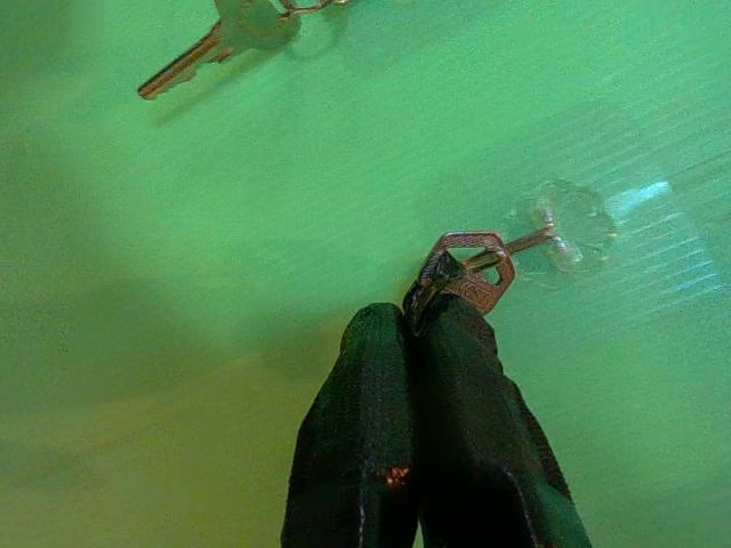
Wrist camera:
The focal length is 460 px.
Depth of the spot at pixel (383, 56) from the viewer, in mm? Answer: 126 mm
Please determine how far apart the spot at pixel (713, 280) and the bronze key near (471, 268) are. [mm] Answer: 52 mm
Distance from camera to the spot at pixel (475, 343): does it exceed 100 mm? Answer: no
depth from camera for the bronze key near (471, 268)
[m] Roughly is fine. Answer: 0.11 m
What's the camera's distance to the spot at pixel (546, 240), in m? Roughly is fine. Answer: 0.11 m
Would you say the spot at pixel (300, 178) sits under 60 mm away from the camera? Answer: no
